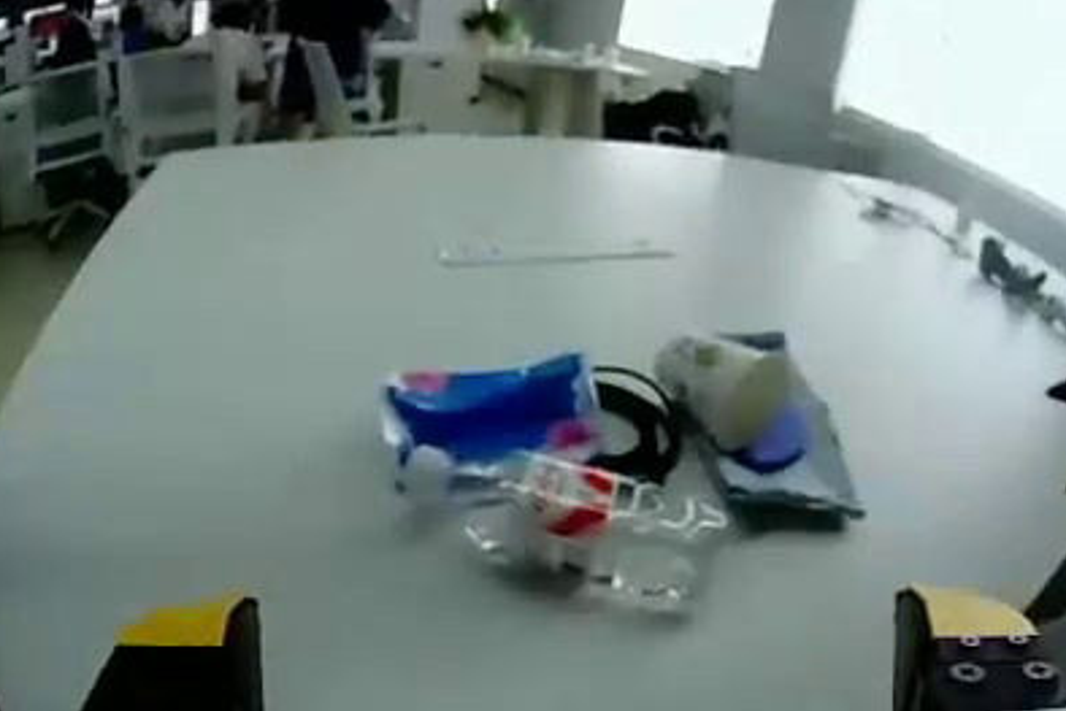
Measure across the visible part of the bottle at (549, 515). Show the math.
Actual size ≈ 17.2 cm
Edge pixels: (405, 467), (700, 566)
Size in the image = √((700 - 405)² + (566 - 467)²) = 311 px
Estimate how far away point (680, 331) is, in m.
0.56
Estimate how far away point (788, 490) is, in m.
0.38
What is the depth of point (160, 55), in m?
1.75
